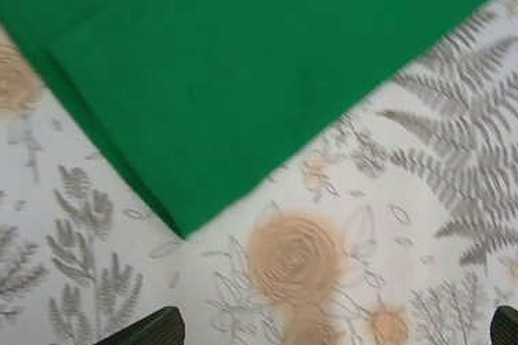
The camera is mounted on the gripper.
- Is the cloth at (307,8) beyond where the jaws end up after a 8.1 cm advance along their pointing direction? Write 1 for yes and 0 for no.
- 1
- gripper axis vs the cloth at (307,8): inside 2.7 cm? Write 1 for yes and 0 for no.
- 1
